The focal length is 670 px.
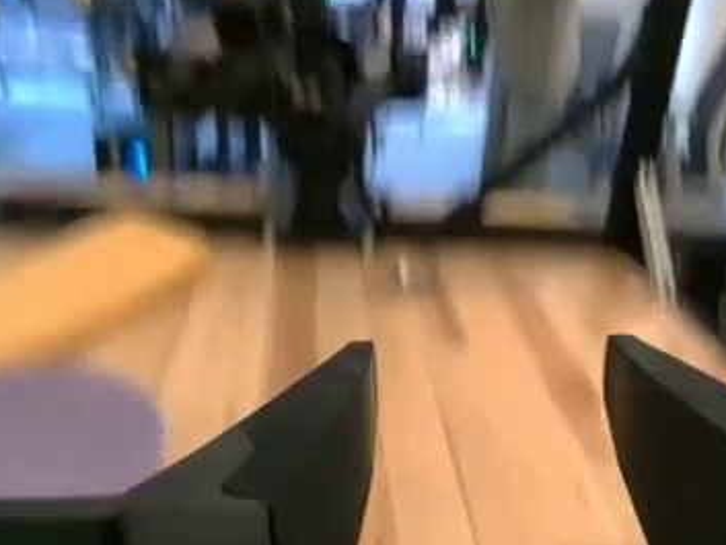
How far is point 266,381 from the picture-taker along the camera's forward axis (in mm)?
511

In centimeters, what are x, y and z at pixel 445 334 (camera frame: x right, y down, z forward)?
(7.4, 5.5, 59.4)

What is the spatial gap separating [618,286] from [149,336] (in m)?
0.482

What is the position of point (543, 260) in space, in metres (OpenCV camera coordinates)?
(0.214, -0.015, 0.770)

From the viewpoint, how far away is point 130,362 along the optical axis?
523 millimetres

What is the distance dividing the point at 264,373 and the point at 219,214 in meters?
0.299

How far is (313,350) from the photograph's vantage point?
55.5cm

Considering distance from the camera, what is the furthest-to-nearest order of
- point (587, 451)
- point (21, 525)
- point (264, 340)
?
point (264, 340) → point (587, 451) → point (21, 525)

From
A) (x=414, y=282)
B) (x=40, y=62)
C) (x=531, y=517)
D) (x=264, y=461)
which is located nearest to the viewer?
(x=264, y=461)

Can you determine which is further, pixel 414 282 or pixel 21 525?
pixel 414 282

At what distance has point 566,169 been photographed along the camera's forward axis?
858 millimetres

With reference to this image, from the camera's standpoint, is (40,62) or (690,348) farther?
(40,62)

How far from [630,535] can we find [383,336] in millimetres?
262

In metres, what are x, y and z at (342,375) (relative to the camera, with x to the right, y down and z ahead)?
(-0.003, 0.014, 0.091)

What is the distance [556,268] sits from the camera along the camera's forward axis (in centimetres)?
75.2

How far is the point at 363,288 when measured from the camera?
666 mm

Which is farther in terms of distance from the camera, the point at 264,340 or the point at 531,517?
the point at 264,340

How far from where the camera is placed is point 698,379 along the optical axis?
84 millimetres

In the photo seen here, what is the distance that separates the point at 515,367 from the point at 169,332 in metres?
0.288

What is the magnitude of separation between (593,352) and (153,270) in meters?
0.400

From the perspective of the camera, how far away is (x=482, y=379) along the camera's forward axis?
0.530 m

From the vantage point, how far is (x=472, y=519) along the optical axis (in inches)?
15.50

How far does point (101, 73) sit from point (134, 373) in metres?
3.631
